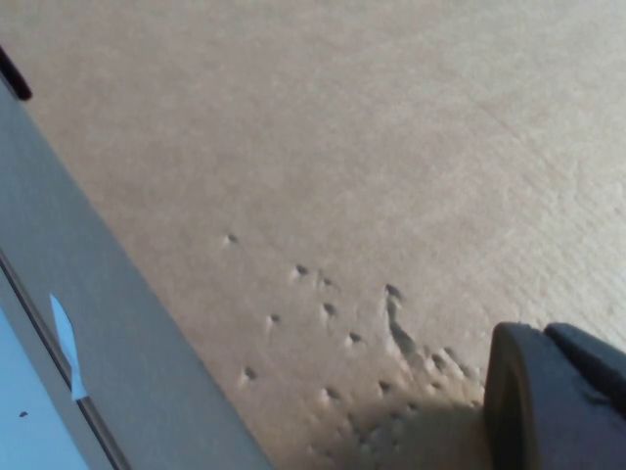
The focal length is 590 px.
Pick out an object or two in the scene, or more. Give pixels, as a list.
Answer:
- grey strip (97, 324)

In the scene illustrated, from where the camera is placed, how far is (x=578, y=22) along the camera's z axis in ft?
0.82
